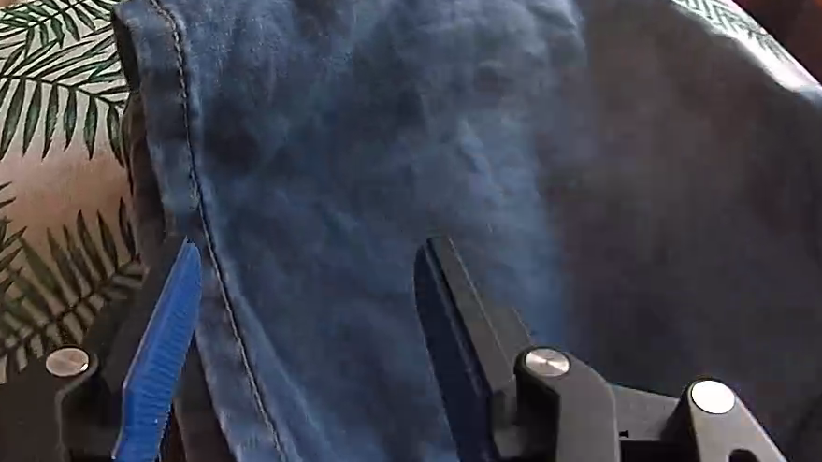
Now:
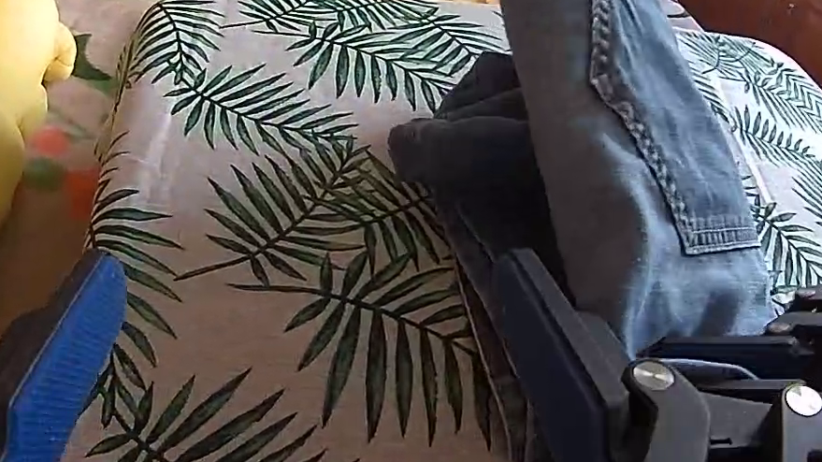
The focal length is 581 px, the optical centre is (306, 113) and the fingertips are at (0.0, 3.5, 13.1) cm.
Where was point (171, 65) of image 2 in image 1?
out of view
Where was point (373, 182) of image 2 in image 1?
[23, 285]
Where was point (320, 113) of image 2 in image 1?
out of view
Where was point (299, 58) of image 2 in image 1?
out of view
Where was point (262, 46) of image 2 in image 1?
out of view
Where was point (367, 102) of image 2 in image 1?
[32, 160]
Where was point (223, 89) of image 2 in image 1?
out of view
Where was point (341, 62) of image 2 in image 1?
[14, 105]
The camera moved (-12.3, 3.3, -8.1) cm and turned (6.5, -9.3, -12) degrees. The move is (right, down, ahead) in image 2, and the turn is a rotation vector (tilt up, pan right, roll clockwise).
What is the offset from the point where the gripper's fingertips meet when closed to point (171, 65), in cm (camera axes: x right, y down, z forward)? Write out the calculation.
In image 1: out of view, so can't triangulate
Estimated depth ~ 34.0 cm
Right of the camera ~ -8.1 cm
Down from the camera ~ -2.8 cm
Offset = (right, down, depth) - fingertips = (-8.1, -2.8, 34.0) - (0.0, 3.5, 13.1) = (-8.1, -6.3, 20.9) cm
Between the fingers? no
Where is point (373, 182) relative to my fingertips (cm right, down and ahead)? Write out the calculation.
In image 1: (23, 285)
Lens distortion: too large to triangulate
Estimated depth ~ 28.7 cm
Right of the camera = (x - centre x) * depth / focal length = (373 - 306) * 28.7 / 581 = 3.3 cm
Down from the camera = (y - centre y) * depth / focal length = (182 - 113) * 28.7 / 581 = 3.4 cm
Offset = (right, down, depth) - fingertips = (3.3, 3.4, 28.7) - (0.0, 3.5, 13.1) = (3.3, -0.1, 15.6) cm
Between the fingers? no
